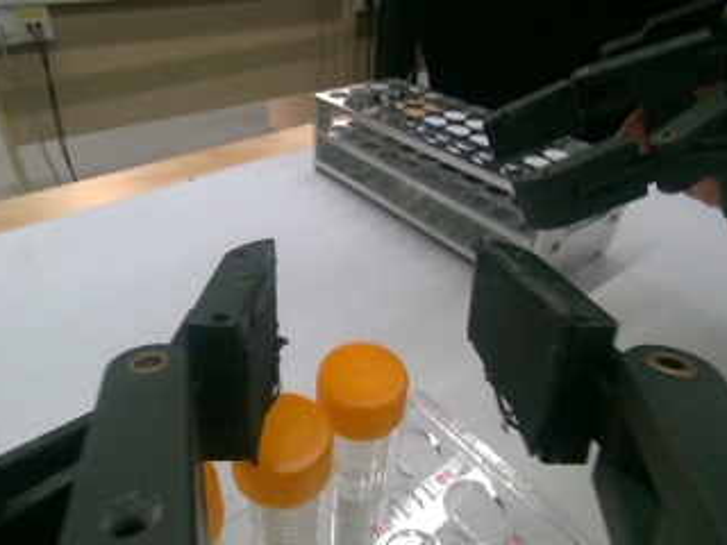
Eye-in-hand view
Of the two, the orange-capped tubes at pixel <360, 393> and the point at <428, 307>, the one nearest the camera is the orange-capped tubes at pixel <360, 393>.
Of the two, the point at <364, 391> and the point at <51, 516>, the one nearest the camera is the point at <51, 516>.
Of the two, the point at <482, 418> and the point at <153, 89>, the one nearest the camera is the point at <482, 418>.
